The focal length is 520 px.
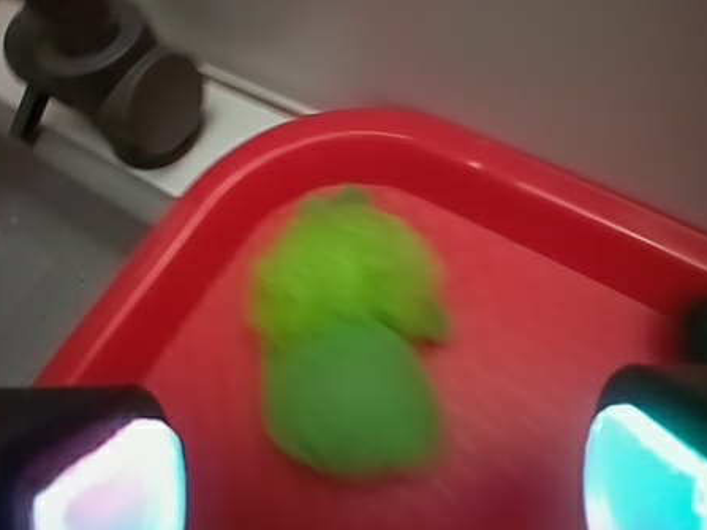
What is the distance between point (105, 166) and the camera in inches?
7.63

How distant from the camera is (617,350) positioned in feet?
0.507

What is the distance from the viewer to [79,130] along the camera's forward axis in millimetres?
197

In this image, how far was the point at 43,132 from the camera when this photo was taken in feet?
0.648

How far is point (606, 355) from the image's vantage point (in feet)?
0.507

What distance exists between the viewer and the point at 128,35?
0.539ft
